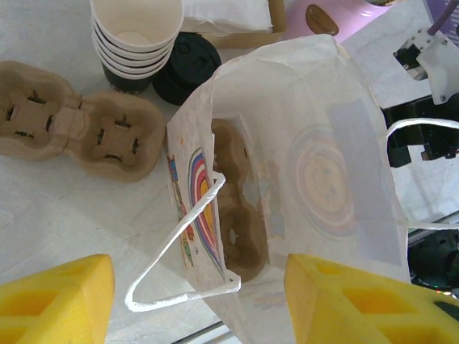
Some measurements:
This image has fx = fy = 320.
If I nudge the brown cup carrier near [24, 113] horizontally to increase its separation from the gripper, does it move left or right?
left
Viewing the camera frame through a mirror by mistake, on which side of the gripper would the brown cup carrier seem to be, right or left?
right
